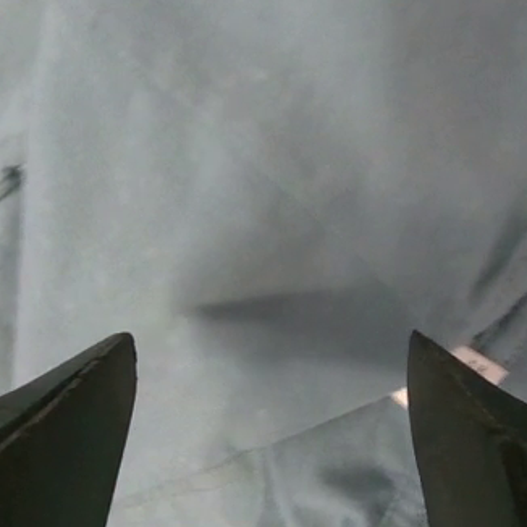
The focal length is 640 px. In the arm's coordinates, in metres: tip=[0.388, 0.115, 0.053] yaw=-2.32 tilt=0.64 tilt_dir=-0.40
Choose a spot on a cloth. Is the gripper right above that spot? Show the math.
Cloth: pixel (257, 130)
Spot straight below the gripper: (308, 298)
Gap right in the picture ≈ -0.014 m
Gap up in the picture ≈ 0.049 m
Picture right, in the arm's axes = (cos(yaw), sin(yaw)) = (cos(-2.32), sin(-2.32)) = (-0.681, -0.732)
Picture up, in the arm's axes = (-sin(yaw), cos(yaw)) = (0.732, -0.681)
Move = gap right * picture right + gap up * picture up = -0.014 * (-0.681, -0.732) + 0.049 * (0.732, -0.681) = (0.045, -0.023) m
New position = tip + move = (0.388, 0.115) + (0.045, -0.023) = (0.433, 0.092) m
Length of the move = sqrt(0.045^2 + (-0.023)^2) = 0.051 m
Lined up (within 0.02 m)? 0.051 >= 0.02, so no
